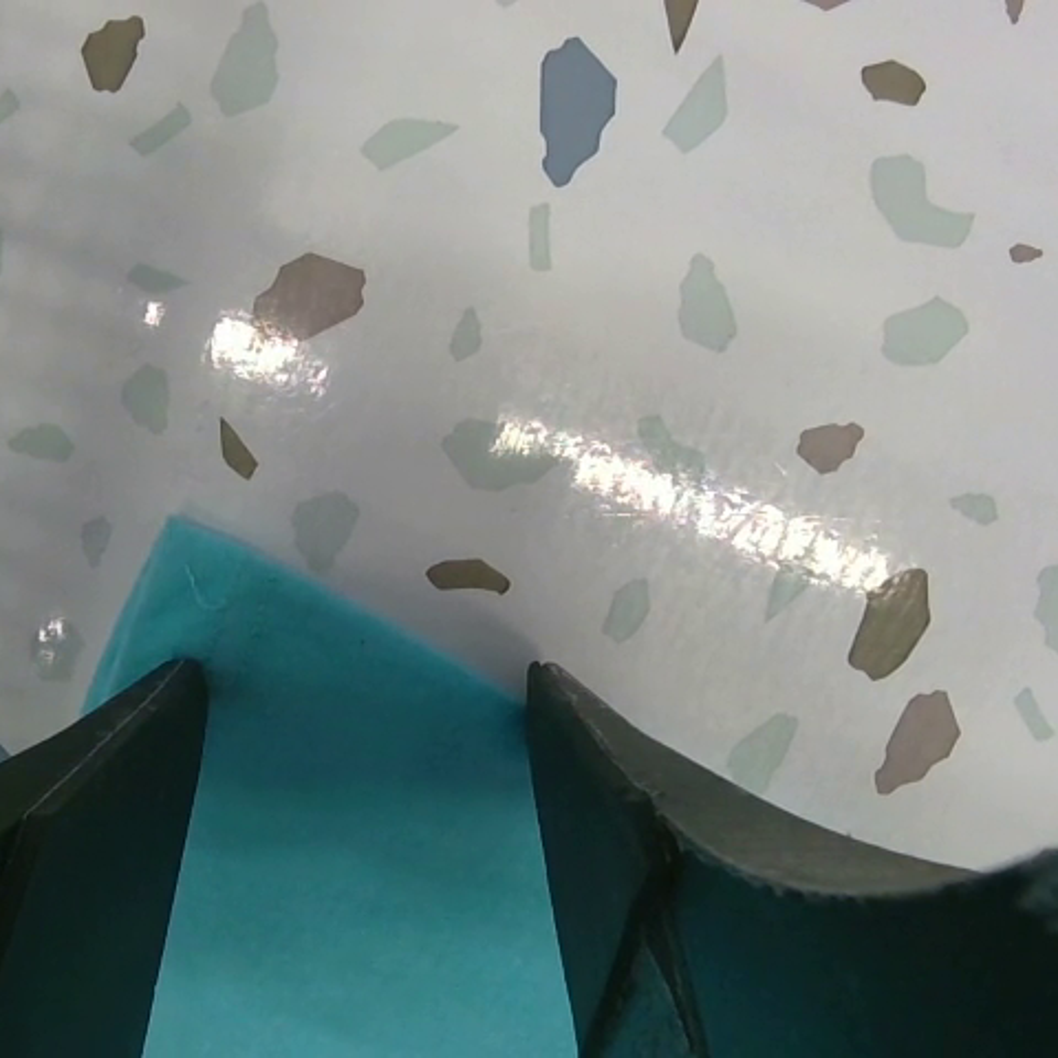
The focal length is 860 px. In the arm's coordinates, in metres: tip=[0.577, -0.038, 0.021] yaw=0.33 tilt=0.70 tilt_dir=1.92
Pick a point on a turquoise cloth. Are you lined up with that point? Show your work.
Turquoise cloth: at (364, 913)
Where the gripper would land, going straight down: (364, 671)
Gap right in the image ≈ 0.001 m
Gap up in the image ≈ -0.048 m
Image right, in the arm's axes = (cos(yaw), sin(yaw)) = (cos(0.33), sin(0.33)) = (0.946, 0.324)
Image up, in the arm's axes = (-sin(yaw), cos(yaw)) = (-0.324, 0.946)
Move = gap right * image right + gap up * image up = 0.001 * (0.946, 0.324) + (-0.048) * (-0.324, 0.946) = (0.016, -0.045) m
New position = tip + move = (0.577, -0.038) + (0.016, -0.045) = (0.593, -0.083) m
Length of the move = sqrt(0.016^2 + (-0.045)^2) = 0.048 m
Lined up (within 0.02 m)? 0.048 >= 0.02, so no
